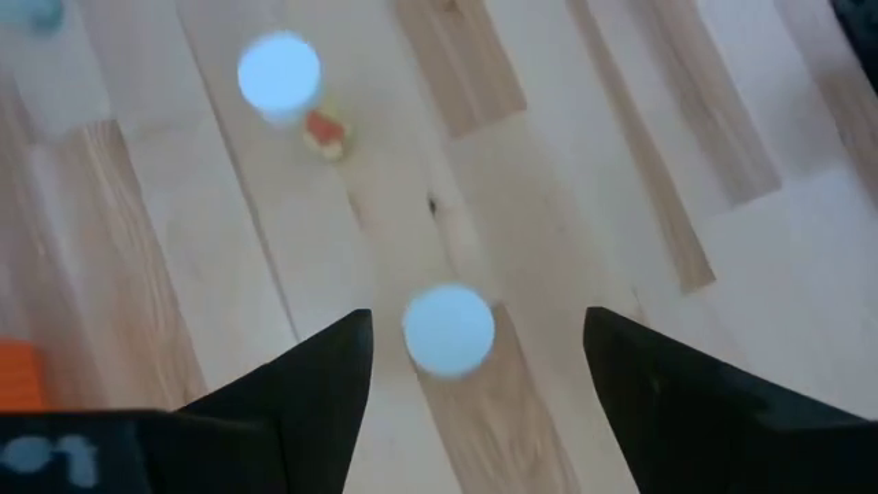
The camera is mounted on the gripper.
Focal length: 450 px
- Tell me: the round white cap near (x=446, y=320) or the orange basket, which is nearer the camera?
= round white cap
